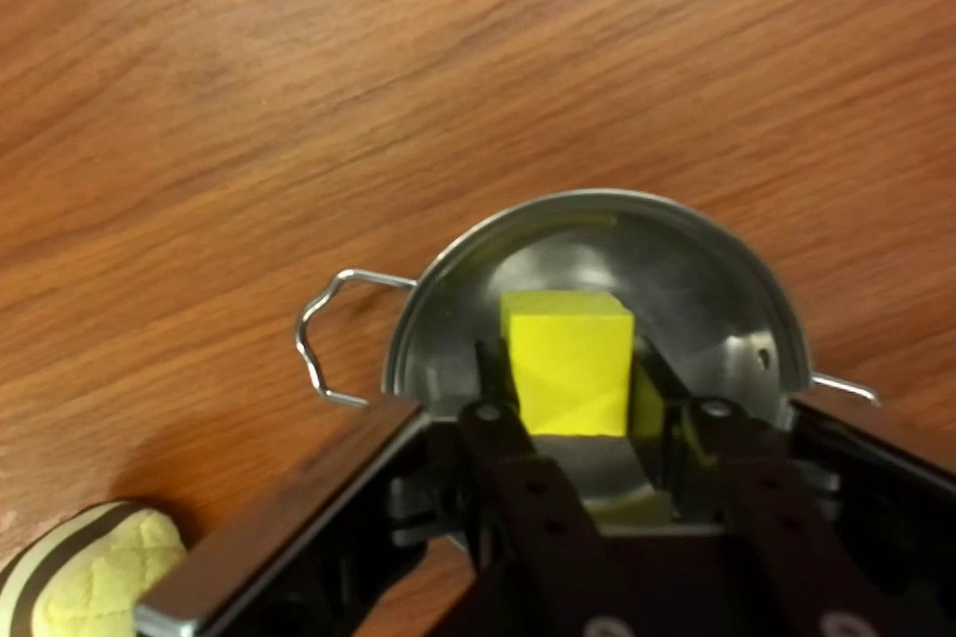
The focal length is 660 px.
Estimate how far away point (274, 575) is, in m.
0.086
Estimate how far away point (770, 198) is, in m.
0.180
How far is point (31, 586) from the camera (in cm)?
17.3
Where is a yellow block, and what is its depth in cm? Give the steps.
Location: (567, 327)
Endpoints: (511, 363), (630, 363)
Apparent span = 630 - 511 = 119 px
True span ≈ 2.8 cm
Distance from the camera = focal length × true span / apparent span = 660 × 2.8 / 119 = 15.5 cm
